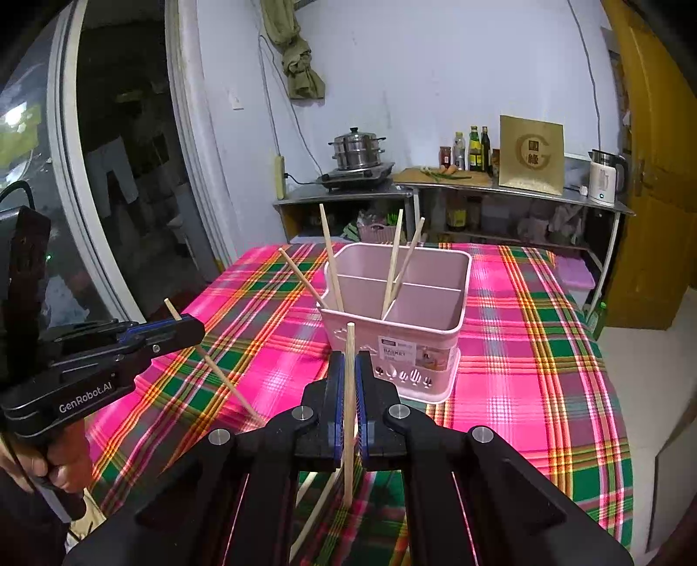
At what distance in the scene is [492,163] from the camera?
3.754 feet

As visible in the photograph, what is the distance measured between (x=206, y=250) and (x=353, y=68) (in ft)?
5.100

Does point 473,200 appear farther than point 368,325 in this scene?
Yes

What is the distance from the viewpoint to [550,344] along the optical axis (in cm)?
28.6

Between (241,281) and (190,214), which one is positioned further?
(190,214)

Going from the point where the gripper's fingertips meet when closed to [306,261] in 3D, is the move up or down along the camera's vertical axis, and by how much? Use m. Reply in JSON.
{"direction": "up", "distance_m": 0.108}

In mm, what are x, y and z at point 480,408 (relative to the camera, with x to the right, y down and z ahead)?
(145, 126, 246)

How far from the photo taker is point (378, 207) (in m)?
1.230

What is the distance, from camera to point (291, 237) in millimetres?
1491

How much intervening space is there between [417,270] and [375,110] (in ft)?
4.687

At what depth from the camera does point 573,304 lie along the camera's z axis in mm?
335

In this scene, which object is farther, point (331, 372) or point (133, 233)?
point (133, 233)

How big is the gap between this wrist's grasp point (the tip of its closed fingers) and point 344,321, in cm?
13.0

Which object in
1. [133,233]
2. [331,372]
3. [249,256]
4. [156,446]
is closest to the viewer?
[331,372]

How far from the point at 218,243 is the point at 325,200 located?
584 mm

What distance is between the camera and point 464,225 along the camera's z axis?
134.8 cm

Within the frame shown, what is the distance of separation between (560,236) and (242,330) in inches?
60.46

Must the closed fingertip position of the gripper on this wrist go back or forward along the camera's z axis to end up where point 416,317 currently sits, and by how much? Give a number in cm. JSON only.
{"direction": "forward", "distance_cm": 14.2}

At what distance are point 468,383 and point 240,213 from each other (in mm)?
1197

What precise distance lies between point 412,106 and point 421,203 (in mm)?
630

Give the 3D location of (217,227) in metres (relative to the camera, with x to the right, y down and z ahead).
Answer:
(-0.626, -0.315, 1.164)

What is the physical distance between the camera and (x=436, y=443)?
63 millimetres

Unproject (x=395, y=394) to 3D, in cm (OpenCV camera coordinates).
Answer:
(1.7, 3.6, 9.0)

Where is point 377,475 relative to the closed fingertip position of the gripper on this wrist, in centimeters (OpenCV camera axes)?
(2.8, 13.7, 8.2)

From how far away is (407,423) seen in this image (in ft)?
0.238

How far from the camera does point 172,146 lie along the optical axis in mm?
2034

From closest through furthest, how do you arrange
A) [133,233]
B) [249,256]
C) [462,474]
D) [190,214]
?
[462,474]
[249,256]
[190,214]
[133,233]
